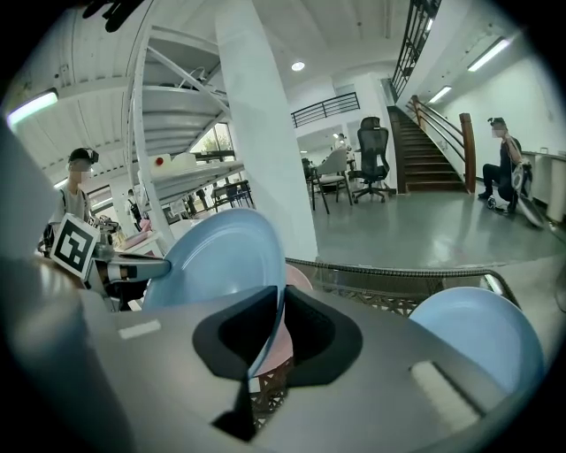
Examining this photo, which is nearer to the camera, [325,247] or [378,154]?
[325,247]

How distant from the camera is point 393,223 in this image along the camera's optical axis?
1.069 meters

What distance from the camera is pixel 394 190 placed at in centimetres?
178.3

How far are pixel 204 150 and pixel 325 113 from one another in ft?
18.851

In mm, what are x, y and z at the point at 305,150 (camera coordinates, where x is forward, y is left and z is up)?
(6420, -1133, 3645)

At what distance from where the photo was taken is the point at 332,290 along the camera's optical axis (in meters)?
0.244

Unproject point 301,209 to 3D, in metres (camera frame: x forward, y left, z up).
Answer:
(0.747, -0.098, 0.068)

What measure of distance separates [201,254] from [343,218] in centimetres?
154.3

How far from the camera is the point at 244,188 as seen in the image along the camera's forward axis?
4020 millimetres

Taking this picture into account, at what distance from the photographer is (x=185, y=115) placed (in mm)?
597

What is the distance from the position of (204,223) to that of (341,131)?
7054mm

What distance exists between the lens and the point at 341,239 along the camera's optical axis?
1.091 m

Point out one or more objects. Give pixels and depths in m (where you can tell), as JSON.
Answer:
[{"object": "seated person", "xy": [503, 165]}, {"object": "office chair", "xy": [371, 160], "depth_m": 1.516}, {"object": "staircase", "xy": [429, 151]}]

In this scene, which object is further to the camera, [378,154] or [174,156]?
[378,154]

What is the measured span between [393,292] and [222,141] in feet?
26.993

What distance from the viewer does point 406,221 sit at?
40.18 inches

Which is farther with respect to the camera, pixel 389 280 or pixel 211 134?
pixel 211 134

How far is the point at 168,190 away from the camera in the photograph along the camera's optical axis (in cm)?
77.0
